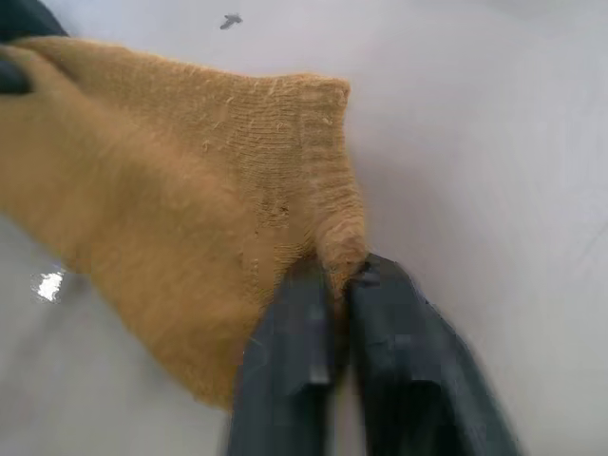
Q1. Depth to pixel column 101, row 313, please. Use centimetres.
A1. 10.7 cm

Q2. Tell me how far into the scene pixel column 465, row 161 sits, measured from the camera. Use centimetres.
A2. 11.1 cm

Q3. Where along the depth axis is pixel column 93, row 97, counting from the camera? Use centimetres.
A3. 12.4 cm

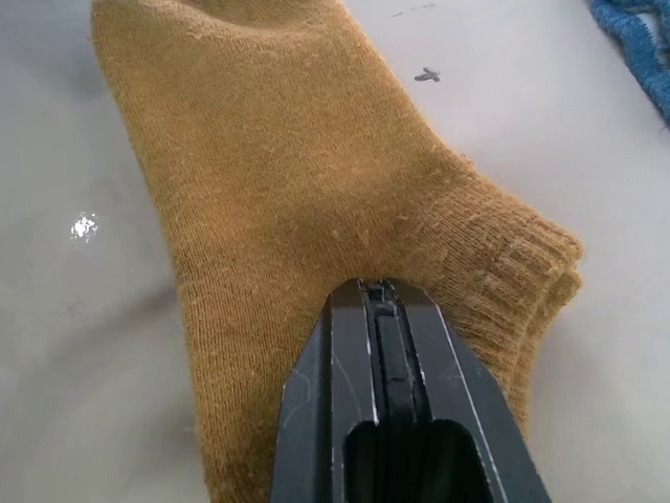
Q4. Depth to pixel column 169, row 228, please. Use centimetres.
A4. 10.2 cm

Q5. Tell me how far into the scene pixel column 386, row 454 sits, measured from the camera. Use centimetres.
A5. 6.1 cm

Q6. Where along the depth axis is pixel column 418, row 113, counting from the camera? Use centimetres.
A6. 10.9 cm

